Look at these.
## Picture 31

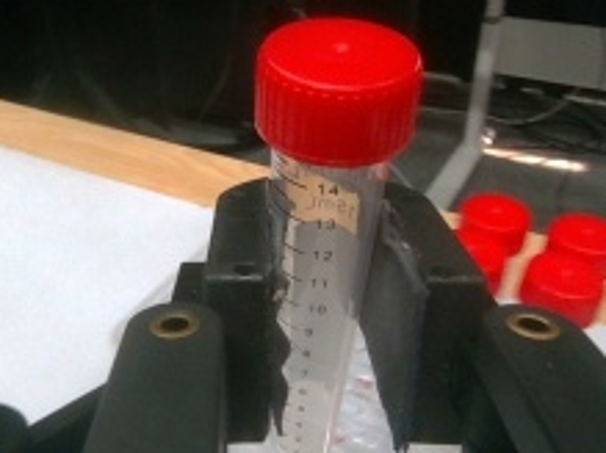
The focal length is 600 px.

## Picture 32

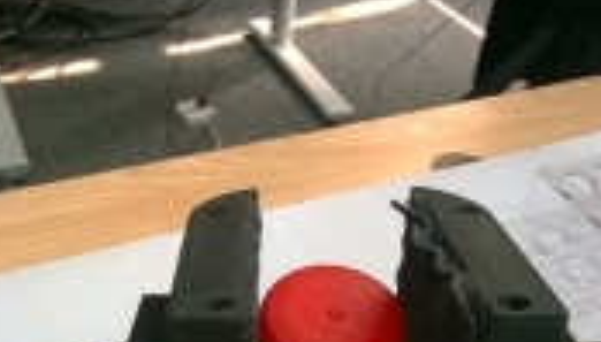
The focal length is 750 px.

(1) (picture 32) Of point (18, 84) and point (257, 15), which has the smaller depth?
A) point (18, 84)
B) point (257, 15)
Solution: A
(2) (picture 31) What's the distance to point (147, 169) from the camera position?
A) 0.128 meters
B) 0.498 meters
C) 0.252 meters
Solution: B
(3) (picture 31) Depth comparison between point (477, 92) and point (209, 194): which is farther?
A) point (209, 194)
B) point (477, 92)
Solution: B
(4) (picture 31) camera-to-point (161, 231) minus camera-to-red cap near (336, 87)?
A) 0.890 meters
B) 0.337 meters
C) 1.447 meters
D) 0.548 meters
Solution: B
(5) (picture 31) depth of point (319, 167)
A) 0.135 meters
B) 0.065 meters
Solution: B
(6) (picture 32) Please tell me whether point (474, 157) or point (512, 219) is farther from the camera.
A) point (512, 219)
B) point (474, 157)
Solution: B
